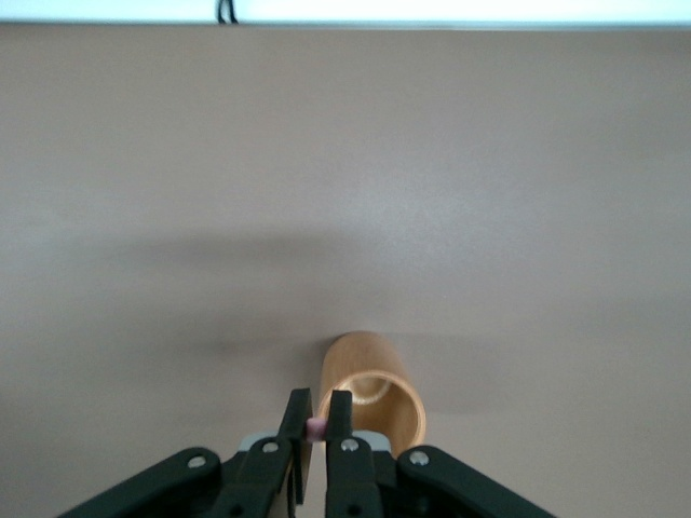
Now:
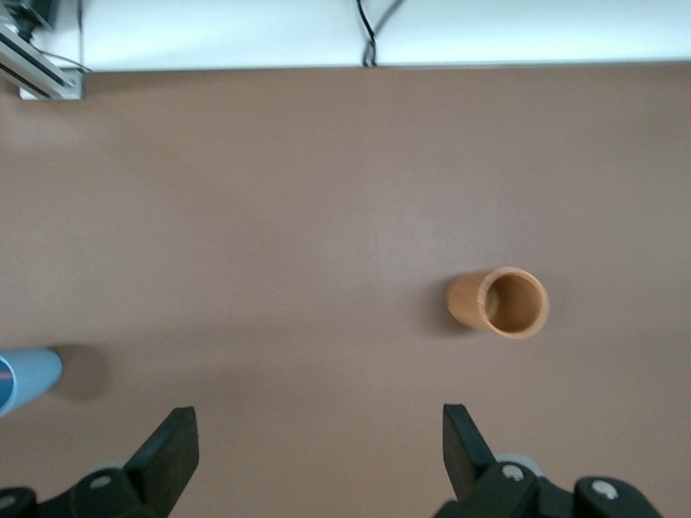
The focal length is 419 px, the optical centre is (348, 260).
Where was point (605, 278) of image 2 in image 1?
[551, 349]
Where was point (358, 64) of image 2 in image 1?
[212, 20]
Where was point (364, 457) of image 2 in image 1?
out of view
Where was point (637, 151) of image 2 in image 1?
[621, 168]
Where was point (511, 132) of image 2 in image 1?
[434, 131]
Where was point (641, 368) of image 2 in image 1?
[588, 470]
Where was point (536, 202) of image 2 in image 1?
[462, 236]
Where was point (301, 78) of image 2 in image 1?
[127, 38]
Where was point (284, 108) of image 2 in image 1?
[102, 84]
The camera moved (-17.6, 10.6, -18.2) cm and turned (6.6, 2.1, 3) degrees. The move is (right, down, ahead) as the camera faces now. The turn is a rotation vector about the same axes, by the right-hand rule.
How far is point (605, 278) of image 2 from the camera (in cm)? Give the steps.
In image 1: (551, 349)
Lens distortion: small
With the camera's turn undone = (551, 349) rotated by (-6.6, -2.1, -3) degrees = (544, 388)
Parallax in y = 388 - 278 = 110 px
Pixels from centre = 388 - 260 = 128 px
Depth = (focal length * move down - pixels from centre * move ahead) / parallax = (419 * 10.6 - 128 * (-18.2)) / 110 = (4441.4 - (-2329.6)) / 110 = 6771 / 110 = 61.6 cm
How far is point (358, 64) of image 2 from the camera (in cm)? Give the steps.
In image 1: (212, 20)
Lens distortion: small
With the camera's turn undone = (212, 20) rotated by (-6.6, -2.1, -3) degrees = (192, 85)
Parallax in x = 192 - 358 = -166 px
Pixels from centre = 192 - 348 = -156 px
Depth = (focal length * move right - pixels from centre * move ahead) / parallax = (419 * (-17.6) - (-156) * (-18.2)) / (-166) = (-7374.4 - 2839.2) / (-166) = -10213.6 / (-166) = 61.5 cm
